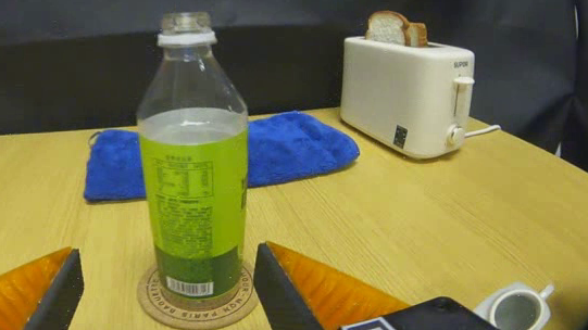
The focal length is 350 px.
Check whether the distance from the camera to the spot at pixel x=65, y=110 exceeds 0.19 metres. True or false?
True.
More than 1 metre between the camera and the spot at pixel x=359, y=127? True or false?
False.
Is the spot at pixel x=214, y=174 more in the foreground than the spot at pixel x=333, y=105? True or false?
True.
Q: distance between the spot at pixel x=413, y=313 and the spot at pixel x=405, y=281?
Roughly 0.171 metres in a straight line.
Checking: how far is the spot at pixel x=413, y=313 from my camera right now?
That's 0.096 metres.
